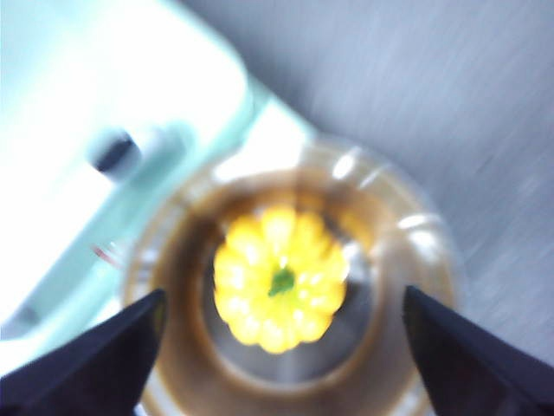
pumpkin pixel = (279, 287)
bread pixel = not in view
